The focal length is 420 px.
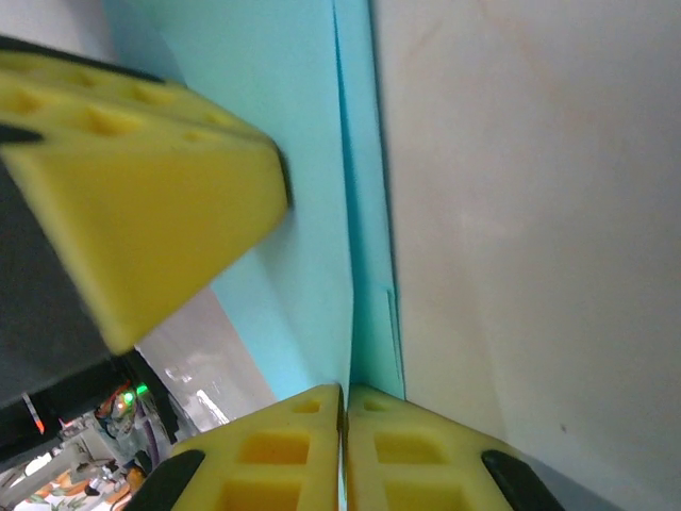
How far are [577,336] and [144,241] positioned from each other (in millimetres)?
61

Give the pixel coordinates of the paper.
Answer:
(310,213)

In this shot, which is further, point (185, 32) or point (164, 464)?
point (185, 32)

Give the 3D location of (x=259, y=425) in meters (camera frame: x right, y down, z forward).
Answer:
(-0.014, 0.029, 0.072)

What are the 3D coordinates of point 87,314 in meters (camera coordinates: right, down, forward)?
(-0.039, 0.009, 0.064)

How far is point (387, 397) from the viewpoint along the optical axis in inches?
3.25

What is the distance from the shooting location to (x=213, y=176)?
0.068m

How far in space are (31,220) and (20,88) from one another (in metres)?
0.029

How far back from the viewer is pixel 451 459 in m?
0.063

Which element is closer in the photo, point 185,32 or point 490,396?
point 490,396

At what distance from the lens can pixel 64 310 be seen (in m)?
0.063

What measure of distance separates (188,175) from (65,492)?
14.984ft

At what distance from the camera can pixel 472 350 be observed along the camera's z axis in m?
0.062

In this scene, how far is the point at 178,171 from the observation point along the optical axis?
0.064 m

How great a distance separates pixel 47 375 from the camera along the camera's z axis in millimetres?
71

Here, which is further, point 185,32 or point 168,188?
point 185,32

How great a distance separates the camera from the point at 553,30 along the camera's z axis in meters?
0.039

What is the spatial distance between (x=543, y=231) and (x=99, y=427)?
94.8 cm
